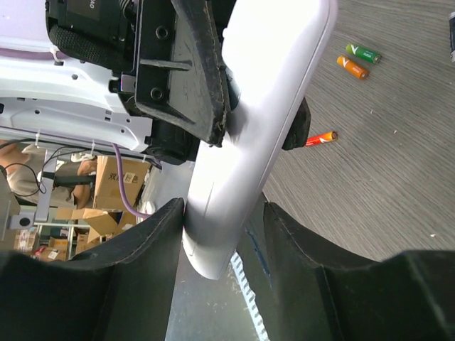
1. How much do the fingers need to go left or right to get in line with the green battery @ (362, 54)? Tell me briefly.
Roughly 0.139 metres right.
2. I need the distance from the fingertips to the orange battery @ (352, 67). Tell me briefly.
I'd put it at 0.232 metres.
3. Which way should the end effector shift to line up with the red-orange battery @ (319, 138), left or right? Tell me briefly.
Right, no doubt.
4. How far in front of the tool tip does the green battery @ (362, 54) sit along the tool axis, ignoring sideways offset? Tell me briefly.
About 0.191 metres along the axis.
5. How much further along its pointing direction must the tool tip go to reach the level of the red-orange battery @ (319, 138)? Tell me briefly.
0.150 metres forward.
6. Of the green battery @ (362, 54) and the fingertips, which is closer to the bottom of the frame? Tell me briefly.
The fingertips are nearer the bottom of the frame than the green battery @ (362, 54).
